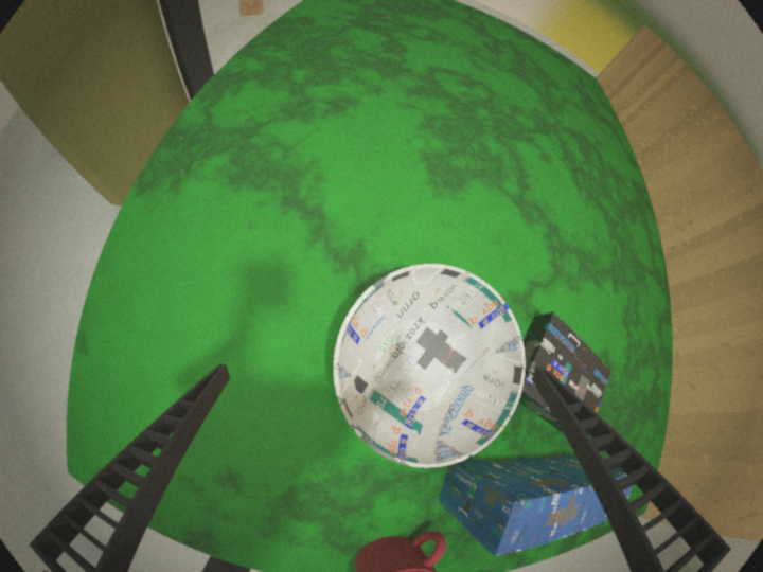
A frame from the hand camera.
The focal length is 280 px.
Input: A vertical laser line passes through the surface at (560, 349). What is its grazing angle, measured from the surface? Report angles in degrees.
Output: 90°
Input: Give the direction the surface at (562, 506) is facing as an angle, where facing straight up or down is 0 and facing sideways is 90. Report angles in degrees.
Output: 0°
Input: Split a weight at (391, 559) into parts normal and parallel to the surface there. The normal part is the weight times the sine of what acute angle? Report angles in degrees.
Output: 1°
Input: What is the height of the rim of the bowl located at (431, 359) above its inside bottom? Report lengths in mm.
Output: 50 millimeters
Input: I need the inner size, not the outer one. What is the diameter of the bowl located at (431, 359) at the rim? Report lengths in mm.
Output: 155 millimeters
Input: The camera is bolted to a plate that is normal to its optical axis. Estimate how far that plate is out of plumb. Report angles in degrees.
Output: 71°
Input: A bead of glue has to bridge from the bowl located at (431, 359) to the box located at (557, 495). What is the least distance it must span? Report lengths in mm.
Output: 20 millimeters
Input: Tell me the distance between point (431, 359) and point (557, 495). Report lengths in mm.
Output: 165 millimeters
